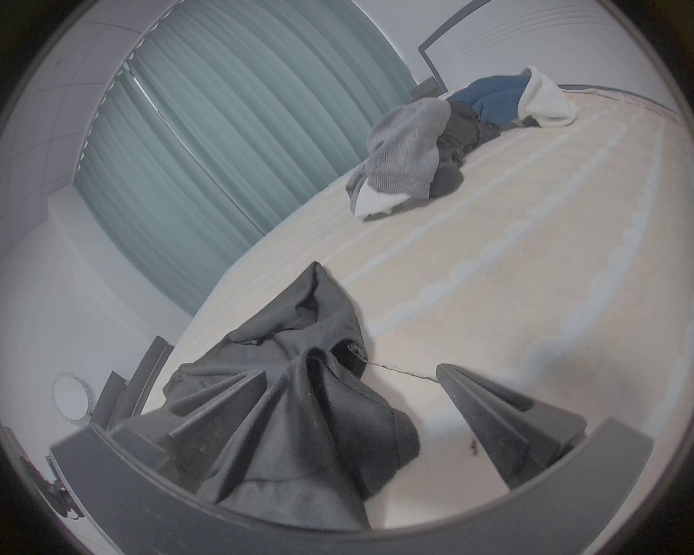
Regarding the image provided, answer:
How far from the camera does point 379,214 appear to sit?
0.283m

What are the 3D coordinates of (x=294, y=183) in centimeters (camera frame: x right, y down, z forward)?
(-41.0, -73.9, 135.6)

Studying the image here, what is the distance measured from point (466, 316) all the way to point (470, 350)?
2.2 cm

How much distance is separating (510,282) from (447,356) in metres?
0.063

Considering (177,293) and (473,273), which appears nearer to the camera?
(473,273)

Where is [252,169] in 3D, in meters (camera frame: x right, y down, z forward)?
(-0.732, -0.838, 1.246)

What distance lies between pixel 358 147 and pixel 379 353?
153.8 cm

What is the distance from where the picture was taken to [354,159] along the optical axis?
130.5 centimetres

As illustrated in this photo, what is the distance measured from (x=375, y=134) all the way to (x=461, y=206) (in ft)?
0.665

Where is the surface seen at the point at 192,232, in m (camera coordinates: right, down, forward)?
(-1.474, -0.423, 1.463)

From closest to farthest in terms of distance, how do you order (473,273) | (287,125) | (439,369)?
(439,369) → (473,273) → (287,125)

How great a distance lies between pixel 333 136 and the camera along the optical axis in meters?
1.188

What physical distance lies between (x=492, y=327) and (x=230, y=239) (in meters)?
1.907

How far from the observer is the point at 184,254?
1.570 metres

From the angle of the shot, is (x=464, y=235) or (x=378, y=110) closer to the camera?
(x=464, y=235)

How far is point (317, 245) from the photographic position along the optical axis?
1.153 feet

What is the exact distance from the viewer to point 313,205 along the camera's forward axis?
30.91 inches

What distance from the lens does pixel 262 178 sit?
1.299m

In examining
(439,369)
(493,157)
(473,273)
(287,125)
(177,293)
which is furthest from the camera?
(177,293)

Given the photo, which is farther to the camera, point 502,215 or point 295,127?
point 295,127

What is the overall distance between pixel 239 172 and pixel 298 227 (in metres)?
1.145

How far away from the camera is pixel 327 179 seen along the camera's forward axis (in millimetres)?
1368

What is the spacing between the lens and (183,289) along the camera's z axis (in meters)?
1.802
